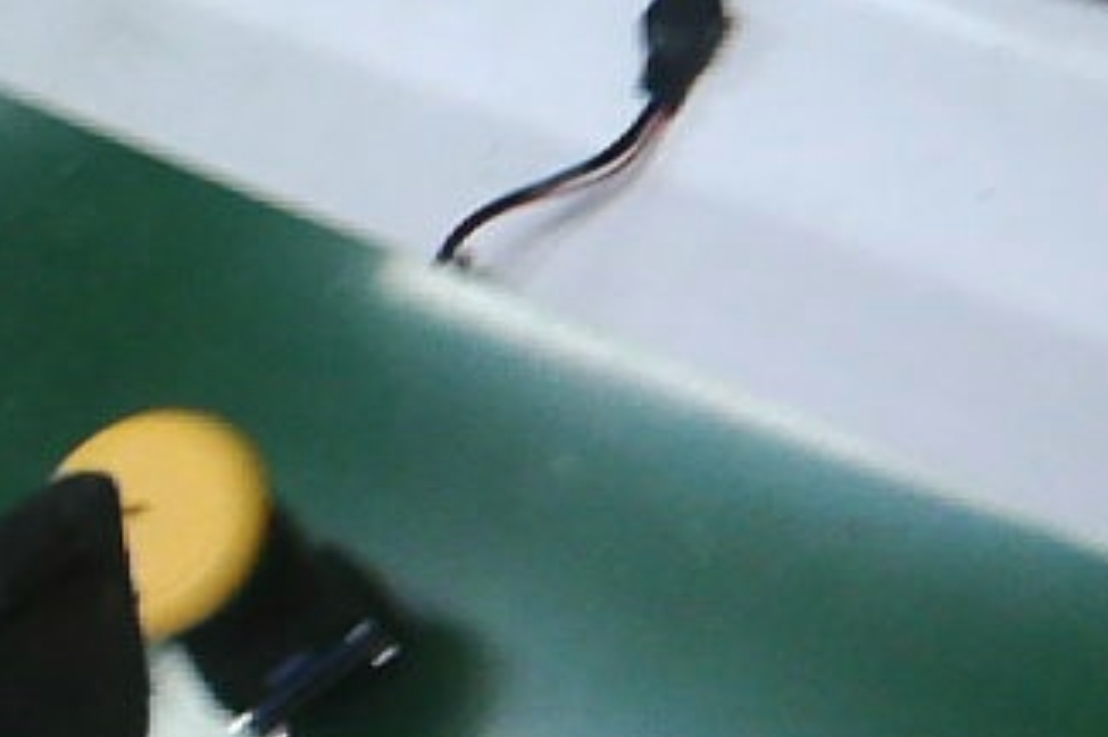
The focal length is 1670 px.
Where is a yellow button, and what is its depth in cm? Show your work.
Location: (175, 520)
Endpoints: (130, 416), (234, 597)
Apparent size = √((234 - 130)² + (597 - 416)²) = 209 px
Actual size ≈ 3.6 cm
Depth = focal length × actual size / apparent size = 1670 × 3.6 / 209 = 28.8 cm
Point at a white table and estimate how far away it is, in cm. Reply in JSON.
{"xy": [1038, 199], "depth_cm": 43.5}
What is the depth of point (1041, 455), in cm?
39.5
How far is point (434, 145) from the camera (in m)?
0.466
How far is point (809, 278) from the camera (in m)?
0.429
